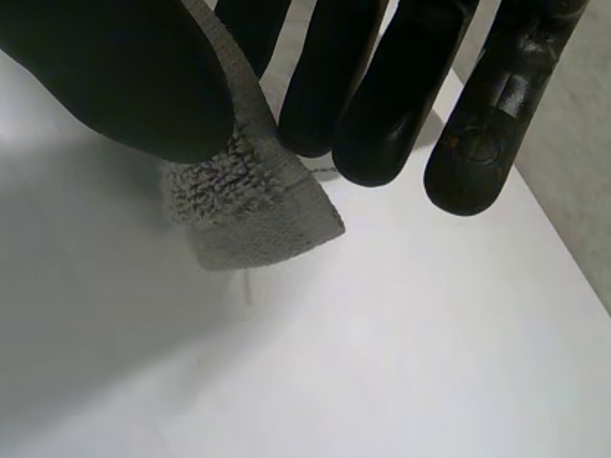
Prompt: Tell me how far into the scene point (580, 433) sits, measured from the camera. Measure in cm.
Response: 43.6 centimeters

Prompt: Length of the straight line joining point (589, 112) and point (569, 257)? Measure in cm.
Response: 15.0 centimeters

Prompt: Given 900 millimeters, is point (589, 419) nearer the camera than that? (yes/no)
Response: yes

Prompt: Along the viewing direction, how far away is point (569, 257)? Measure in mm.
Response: 613 millimeters

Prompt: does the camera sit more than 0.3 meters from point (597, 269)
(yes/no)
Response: yes

